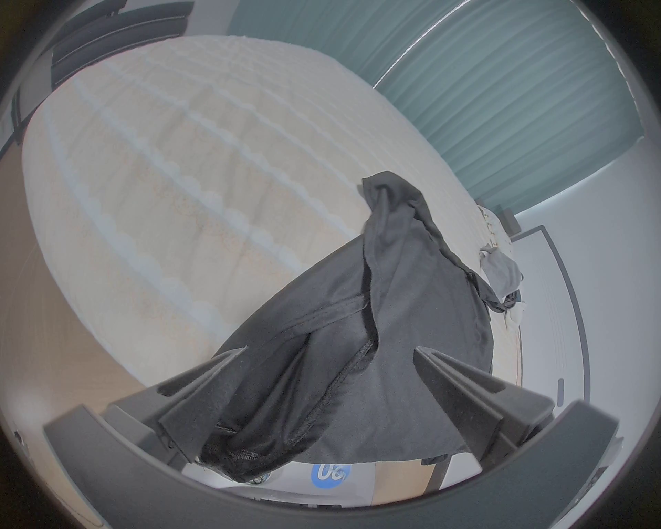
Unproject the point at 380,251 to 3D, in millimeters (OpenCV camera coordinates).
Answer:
(61, -15, 211)

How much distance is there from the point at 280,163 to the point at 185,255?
0.15 m

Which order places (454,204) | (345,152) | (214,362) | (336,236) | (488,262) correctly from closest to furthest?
1. (214,362)
2. (336,236)
3. (345,152)
4. (488,262)
5. (454,204)

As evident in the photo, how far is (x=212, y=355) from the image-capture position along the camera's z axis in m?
0.10

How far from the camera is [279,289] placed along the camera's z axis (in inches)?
5.67

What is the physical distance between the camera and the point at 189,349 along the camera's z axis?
3.73 inches

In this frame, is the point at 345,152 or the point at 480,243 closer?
the point at 345,152

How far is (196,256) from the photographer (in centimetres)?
11.7

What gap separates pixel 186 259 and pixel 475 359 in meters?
0.51

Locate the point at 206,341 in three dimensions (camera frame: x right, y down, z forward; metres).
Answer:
(-0.085, 0.053, 0.102)

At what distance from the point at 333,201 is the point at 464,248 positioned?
0.48 meters

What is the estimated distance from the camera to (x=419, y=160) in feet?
1.74

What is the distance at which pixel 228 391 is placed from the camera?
70mm

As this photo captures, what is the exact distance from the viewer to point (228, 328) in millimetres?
114

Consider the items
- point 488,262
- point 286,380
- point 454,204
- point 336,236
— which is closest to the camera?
point 286,380

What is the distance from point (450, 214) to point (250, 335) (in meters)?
0.61

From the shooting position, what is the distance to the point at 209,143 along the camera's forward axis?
14.8 centimetres

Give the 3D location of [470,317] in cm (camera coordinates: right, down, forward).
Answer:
(31.7, 12.0, 33.0)

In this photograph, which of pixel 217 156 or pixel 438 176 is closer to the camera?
pixel 217 156

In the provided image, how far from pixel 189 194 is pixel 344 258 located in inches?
6.22

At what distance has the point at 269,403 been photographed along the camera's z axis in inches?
4.12

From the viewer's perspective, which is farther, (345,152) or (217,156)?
(345,152)

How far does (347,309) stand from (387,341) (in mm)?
66
